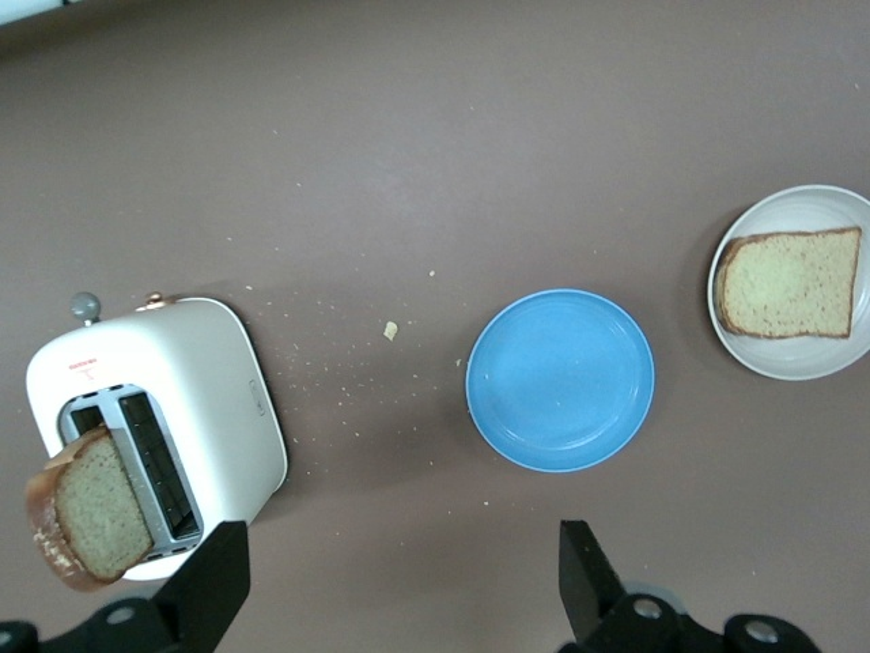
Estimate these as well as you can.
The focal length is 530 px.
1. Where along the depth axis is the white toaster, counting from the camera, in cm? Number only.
41.7
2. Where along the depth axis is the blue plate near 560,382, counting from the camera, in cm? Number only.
57.5
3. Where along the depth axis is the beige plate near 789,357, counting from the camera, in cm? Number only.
56.2
